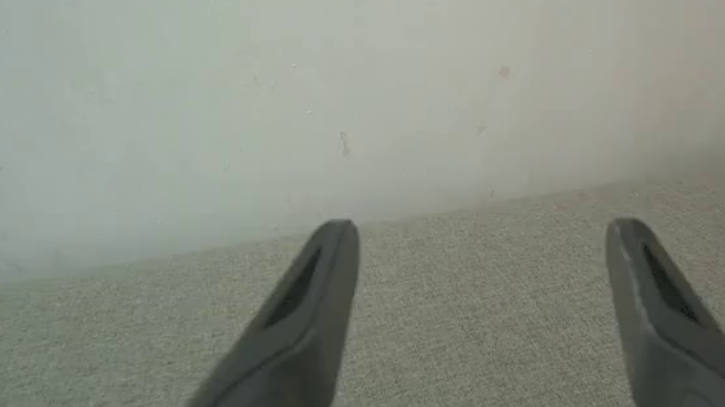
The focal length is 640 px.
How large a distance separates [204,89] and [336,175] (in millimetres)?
111

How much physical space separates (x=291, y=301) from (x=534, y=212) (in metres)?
0.310

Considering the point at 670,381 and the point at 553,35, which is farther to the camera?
the point at 553,35

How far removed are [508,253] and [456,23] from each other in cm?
18.5

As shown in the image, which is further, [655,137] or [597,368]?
[655,137]

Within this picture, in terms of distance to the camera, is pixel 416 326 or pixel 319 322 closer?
pixel 319 322

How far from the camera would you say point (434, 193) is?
1.707ft

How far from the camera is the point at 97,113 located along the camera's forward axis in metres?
0.445

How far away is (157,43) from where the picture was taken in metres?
0.427

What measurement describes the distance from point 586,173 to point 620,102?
0.232 ft

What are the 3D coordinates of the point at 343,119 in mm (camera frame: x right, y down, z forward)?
(-13, -61, 474)

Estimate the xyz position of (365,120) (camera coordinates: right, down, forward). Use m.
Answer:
(0.003, -0.060, 0.476)

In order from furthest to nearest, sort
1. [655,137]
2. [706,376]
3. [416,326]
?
[655,137] → [416,326] → [706,376]

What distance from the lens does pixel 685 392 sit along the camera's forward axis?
2.84 inches

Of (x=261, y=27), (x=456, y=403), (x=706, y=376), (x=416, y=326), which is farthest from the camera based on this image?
(x=261, y=27)

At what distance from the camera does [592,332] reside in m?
0.281

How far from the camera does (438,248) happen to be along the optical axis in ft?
1.172

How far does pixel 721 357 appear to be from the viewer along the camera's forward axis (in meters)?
0.071

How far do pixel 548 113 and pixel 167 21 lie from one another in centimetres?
28.0

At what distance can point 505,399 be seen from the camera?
0.831ft

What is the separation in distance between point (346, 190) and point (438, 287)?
0.637 ft

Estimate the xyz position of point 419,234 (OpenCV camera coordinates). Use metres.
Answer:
(0.033, 0.018, 0.372)

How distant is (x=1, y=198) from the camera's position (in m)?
0.468
